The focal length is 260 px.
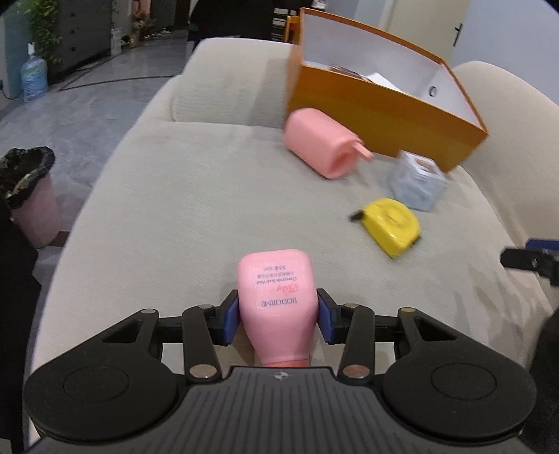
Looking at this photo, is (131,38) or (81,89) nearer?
(81,89)

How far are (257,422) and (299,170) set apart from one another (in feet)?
0.88

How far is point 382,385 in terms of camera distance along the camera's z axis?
0.178 feet

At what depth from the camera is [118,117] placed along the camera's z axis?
1.13m

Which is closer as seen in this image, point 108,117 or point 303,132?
point 303,132

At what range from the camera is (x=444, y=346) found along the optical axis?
6.3 cm

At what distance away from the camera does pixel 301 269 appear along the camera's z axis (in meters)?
0.14

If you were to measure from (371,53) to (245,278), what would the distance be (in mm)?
492

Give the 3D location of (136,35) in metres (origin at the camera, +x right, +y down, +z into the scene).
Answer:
(-2.173, -2.970, 2.650)

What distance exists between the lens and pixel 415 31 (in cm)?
134.4

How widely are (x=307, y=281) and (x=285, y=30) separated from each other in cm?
238.9

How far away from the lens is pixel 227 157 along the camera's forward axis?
0.29 meters

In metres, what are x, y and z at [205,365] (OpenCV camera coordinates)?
(-0.021, 0.037, 0.064)

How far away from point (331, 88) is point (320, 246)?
0.18 metres

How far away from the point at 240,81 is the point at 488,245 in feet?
1.52

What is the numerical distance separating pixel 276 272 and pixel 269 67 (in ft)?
1.32

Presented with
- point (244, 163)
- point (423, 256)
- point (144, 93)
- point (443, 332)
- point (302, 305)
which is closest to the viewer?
point (443, 332)

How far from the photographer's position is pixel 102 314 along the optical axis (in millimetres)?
152

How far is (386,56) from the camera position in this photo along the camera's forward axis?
0.40 meters

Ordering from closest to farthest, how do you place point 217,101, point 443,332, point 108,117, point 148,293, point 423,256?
point 443,332 → point 148,293 → point 423,256 → point 217,101 → point 108,117

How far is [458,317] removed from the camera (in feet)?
0.64

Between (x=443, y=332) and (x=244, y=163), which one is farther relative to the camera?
(x=244, y=163)

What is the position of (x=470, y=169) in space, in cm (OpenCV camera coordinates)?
(40.7, -13.7, 44.7)
